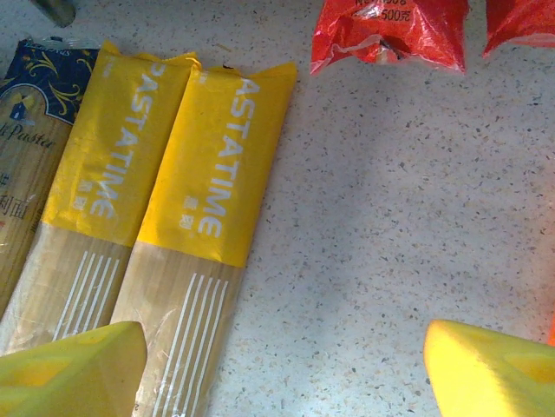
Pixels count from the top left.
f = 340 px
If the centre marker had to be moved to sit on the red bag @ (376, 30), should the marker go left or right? Right
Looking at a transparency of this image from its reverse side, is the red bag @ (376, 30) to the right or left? Left
